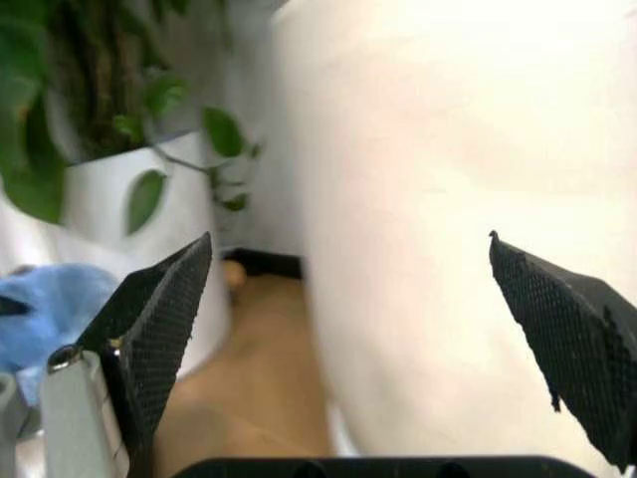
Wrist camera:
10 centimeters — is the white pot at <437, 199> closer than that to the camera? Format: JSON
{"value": false}

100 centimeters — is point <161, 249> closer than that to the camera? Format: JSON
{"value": true}

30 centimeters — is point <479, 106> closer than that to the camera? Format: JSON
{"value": true}

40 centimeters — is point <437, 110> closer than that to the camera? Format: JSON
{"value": true}

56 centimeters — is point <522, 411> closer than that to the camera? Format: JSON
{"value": true}

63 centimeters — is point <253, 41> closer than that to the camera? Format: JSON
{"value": false}

